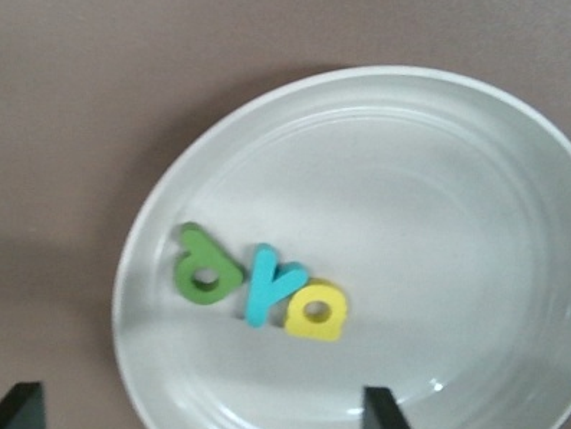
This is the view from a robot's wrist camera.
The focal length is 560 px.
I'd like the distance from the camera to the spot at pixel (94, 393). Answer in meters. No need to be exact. about 0.25 meters
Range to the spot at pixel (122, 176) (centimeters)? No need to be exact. about 22 centimeters
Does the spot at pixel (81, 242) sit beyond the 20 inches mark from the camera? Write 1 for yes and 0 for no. 0
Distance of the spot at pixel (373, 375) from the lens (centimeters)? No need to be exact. about 25 centimeters
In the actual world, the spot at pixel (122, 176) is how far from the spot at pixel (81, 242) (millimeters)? about 34 millimeters
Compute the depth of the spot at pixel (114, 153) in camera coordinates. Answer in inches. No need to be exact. about 8 inches
